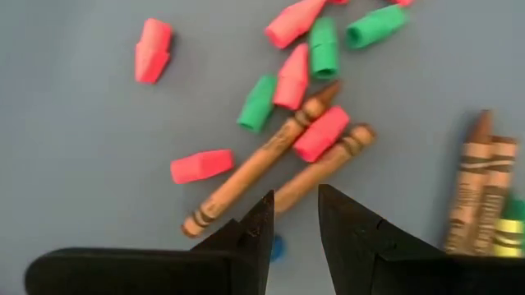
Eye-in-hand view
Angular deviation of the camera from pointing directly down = 9°
